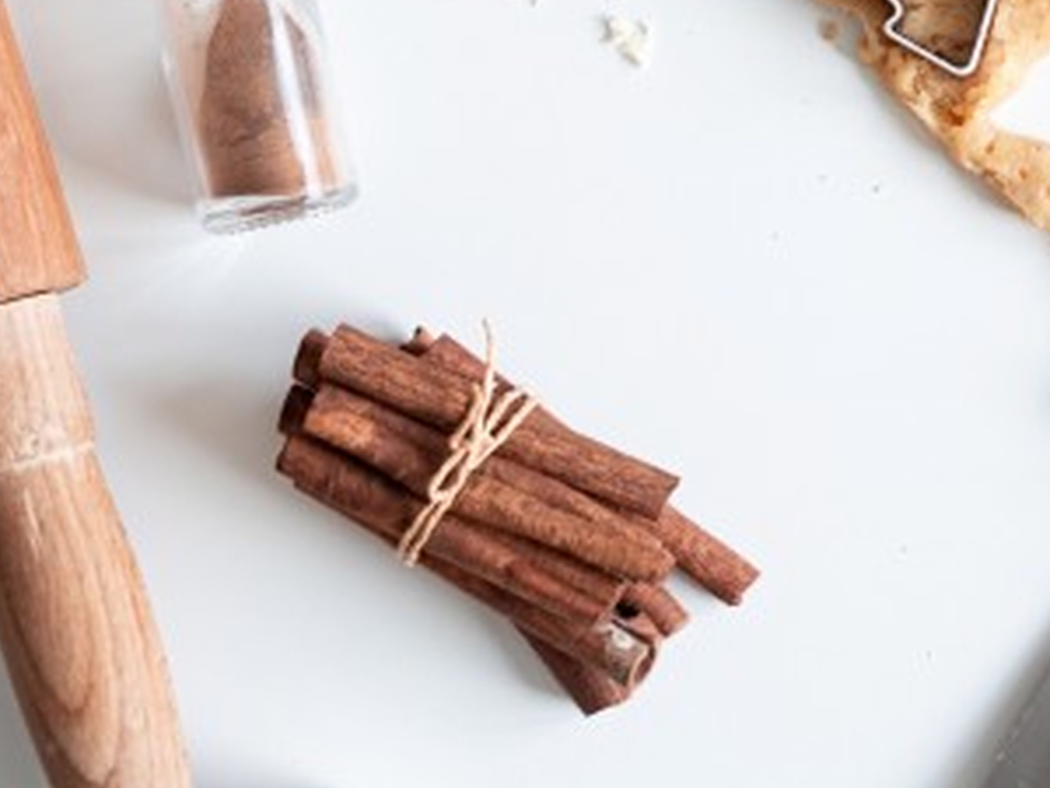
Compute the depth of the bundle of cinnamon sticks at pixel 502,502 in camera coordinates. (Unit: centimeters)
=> 79.2
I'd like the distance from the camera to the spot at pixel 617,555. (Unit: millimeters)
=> 790
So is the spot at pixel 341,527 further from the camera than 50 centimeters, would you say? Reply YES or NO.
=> YES
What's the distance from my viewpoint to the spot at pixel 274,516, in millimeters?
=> 810
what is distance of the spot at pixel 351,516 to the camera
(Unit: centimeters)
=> 79.9
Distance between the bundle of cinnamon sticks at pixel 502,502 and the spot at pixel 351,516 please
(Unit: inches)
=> 1.3
